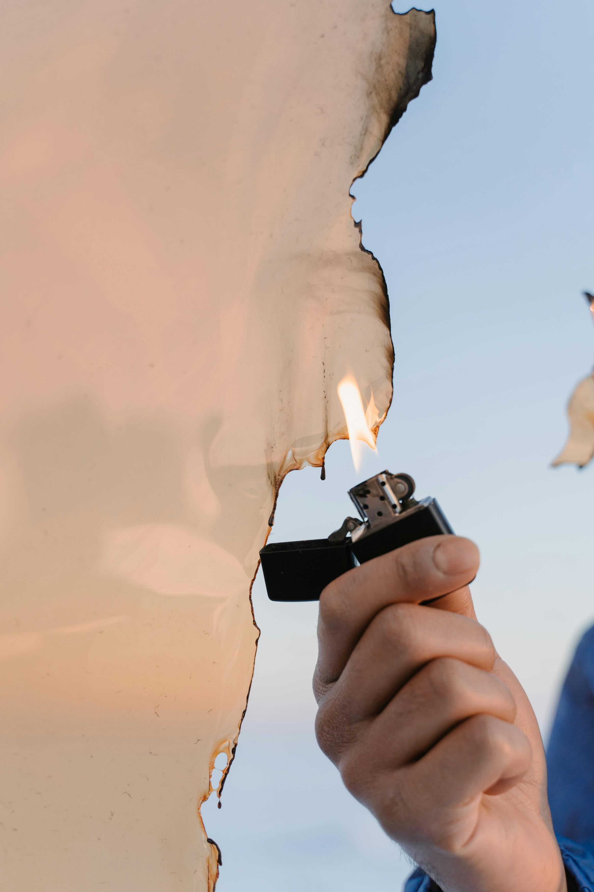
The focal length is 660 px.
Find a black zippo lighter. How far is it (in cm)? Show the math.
Position in the image: (353, 539)
Endpoints: (267, 585), (429, 498)
Apparent span = sqrt((429 - 267)^2 + (585 - 498)^2) = 184 px
Actual span ≈ 6.0 cm
Distance = focal length * actual span / apparent span = 660 * 6.0 / 184 = 21.5 cm
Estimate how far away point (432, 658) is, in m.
0.20
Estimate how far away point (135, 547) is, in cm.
33.2
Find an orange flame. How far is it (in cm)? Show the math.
Position in the image: (356, 419)
Endpoints: (348, 375), (358, 469)
Apparent span = sqrt((358 - 348)^2 + (469 - 375)^2) = 95 px
Actual span ≈ 3.6 cm
Distance = focal length * actual span / apparent span = 660 * 3.6 / 95 = 25.0 cm
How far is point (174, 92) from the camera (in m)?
0.35
